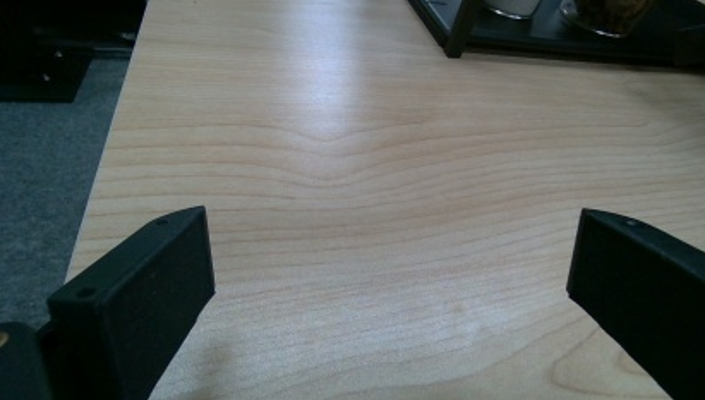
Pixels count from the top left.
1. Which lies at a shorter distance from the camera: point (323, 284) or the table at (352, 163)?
point (323, 284)
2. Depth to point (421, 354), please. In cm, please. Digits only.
11.8
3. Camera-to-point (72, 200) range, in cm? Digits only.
88.0
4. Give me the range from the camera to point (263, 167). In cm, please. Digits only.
16.0
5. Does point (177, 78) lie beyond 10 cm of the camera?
yes
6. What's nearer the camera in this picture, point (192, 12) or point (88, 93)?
point (192, 12)
